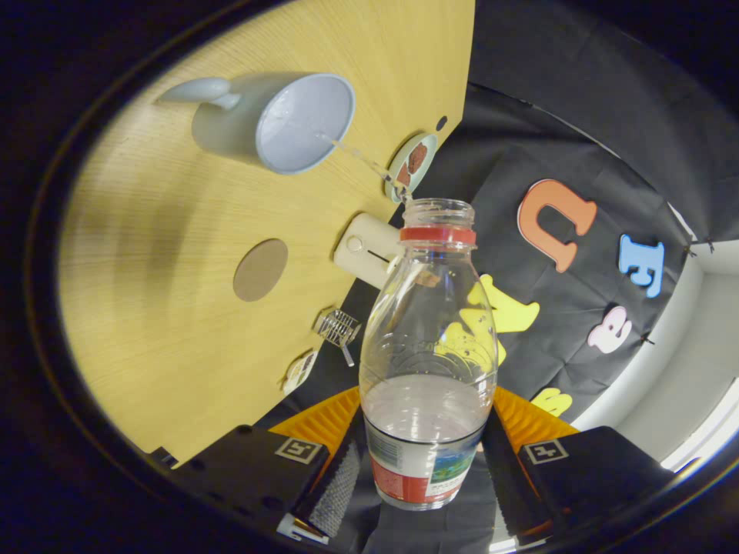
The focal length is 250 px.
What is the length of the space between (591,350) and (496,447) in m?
1.130

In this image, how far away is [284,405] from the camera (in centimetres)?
102.5

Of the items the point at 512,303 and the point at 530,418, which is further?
the point at 512,303

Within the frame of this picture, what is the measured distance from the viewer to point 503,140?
64.1 centimetres

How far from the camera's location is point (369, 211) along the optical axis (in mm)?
549

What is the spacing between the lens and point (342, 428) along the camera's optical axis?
9.0 cm

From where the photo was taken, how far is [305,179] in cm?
29.8

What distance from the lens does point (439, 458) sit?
7.7cm

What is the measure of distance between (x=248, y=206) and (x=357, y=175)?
21.9cm

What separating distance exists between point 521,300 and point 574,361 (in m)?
0.464

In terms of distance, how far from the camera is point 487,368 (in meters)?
0.084

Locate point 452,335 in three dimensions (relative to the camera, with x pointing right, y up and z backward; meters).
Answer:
(0.029, -0.024, -0.083)

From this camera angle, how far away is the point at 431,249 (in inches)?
3.67

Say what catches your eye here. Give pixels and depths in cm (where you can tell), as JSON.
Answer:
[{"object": "wooden worktop", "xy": [156, 308]}, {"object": "bottle", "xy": [428, 354], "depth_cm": 8.4}, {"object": "coaster", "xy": [261, 270], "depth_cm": 34.0}, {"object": "thin clear stream", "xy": [357, 153]}, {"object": "cup", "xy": [275, 120]}]

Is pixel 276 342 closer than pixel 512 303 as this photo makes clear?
Yes

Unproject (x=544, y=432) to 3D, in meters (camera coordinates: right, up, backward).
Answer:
(0.065, -0.072, -0.063)

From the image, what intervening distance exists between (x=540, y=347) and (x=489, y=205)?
25.38 inches

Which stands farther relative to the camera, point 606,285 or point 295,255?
point 606,285
